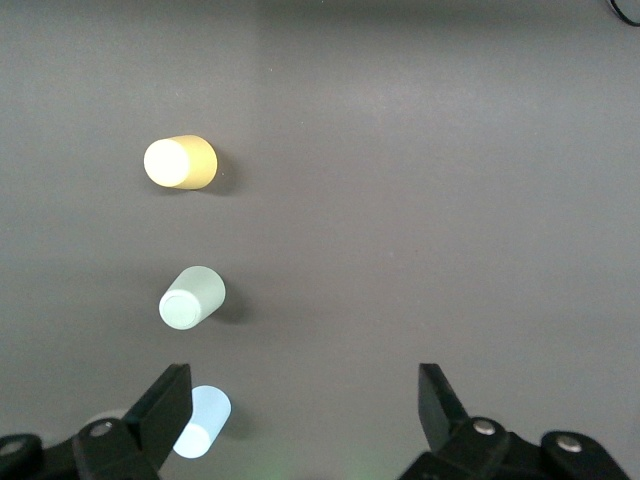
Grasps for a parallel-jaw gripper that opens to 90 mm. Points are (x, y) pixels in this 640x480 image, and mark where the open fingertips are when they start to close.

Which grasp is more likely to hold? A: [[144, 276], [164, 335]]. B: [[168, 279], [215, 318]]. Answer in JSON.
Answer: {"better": "B", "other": "misses"}

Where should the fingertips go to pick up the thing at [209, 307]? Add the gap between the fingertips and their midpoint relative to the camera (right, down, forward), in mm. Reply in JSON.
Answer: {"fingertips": [[167, 279], [214, 319]], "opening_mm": 84, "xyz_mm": [-181, 80, 532]}

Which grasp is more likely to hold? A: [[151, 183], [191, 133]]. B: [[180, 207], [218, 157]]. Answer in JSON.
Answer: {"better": "A", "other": "slips"}

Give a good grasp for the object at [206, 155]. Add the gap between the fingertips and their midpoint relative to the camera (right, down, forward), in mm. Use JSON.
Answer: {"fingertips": [[176, 130], [184, 195]], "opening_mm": 81, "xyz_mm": [-181, -99, 491]}

